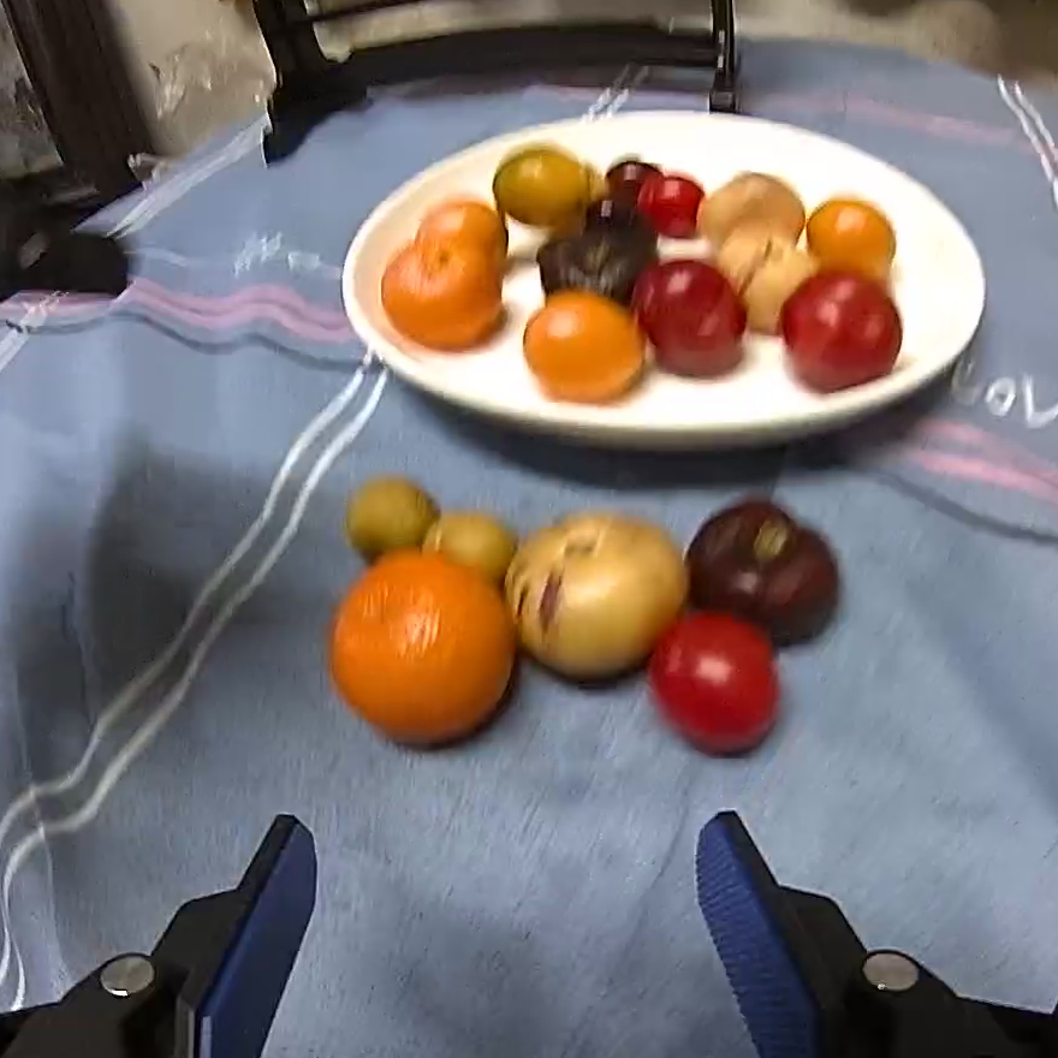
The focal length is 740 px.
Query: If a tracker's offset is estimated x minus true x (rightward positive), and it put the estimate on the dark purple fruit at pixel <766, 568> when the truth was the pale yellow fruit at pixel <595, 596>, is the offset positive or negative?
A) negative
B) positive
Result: B
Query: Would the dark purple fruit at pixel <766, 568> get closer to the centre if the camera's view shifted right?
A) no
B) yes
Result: B
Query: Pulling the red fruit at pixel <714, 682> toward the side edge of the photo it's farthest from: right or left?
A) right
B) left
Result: B
